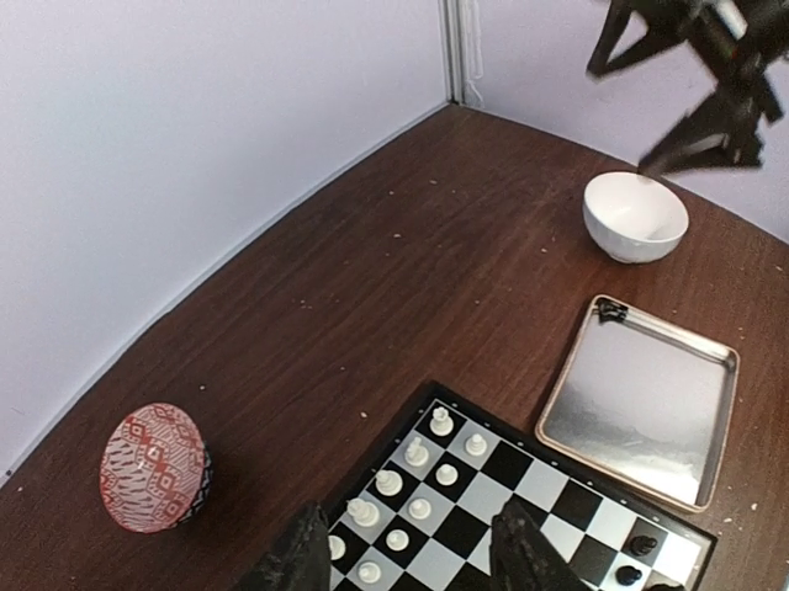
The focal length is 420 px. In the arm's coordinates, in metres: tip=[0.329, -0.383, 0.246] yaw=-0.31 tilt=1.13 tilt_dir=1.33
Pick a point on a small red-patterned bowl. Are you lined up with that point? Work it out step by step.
Small red-patterned bowl: pixel (157, 473)
Going straight down, the gripper lands at: (449, 571)
Gap right in the image ~ -0.271 m
Gap up in the image ~ 0.067 m
Image right, in the arm's axes = (cos(yaw), sin(yaw)) = (cos(-0.31), sin(-0.31)) = (0.952, -0.305)
Image up, in the arm's axes = (-sin(yaw), cos(yaw)) = (0.305, 0.952)
Move = gap right * image right + gap up * image up = -0.271 * (0.952, -0.305) + 0.067 * (0.305, 0.952) = (-0.238, 0.146) m
Goal = tip + move = (0.329, -0.383) + (-0.238, 0.146) = (0.091, -0.237) m
Distance to move = sqrt((-0.238)**2 + 0.146**2) = 0.279 m
Lined up (within 0.02 m)? 0.279 >= 0.02, so no
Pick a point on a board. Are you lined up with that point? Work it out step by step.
Board: pixel (584, 514)
Going straight down, the gripper lands at: (449, 571)
Gap right in the image ~ 0.103 m
Gap up in the image ~ 0.034 m
Image right, in the arm's axes = (cos(yaw), sin(yaw)) = (cos(-0.31), sin(-0.31)) = (0.952, -0.305)
Image up, in the arm's axes = (-sin(yaw), cos(yaw)) = (0.305, 0.952)
Move = gap right * image right + gap up * image up = 0.103 * (0.952, -0.305) + 0.034 * (0.305, 0.952) = (0.108, 0.001) m
Goal = tip + move = (0.329, -0.383) + (0.108, 0.001) = (0.437, -0.382) m
Distance to move = sqrt(0.108**2 + 0.001**2) = 0.108 m
Lined up (within 0.02 m)? 0.108 >= 0.02, so no
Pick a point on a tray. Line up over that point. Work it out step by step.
Tray: pixel (639, 405)
Going straight down, the gripper lands at: (449, 571)
Gap right in the image ~ 0.176 m
Gap up in the image ~ 0.123 m
Image right, in the arm's axes = (cos(yaw), sin(yaw)) = (cos(-0.31), sin(-0.31)) = (0.952, -0.305)
Image up, in the arm's axes = (-sin(yaw), cos(yaw)) = (0.305, 0.952)
Move = gap right * image right + gap up * image up = 0.176 * (0.952, -0.305) + 0.123 * (0.305, 0.952) = (0.205, 0.063) m
Goal = tip + move = (0.329, -0.383) + (0.205, 0.063) = (0.534, -0.320) m
Distance to move = sqrt(0.205**2 + 0.063**2) = 0.214 m
Lined up before moving (within 0.02 m)? 0.214 >= 0.02, so no
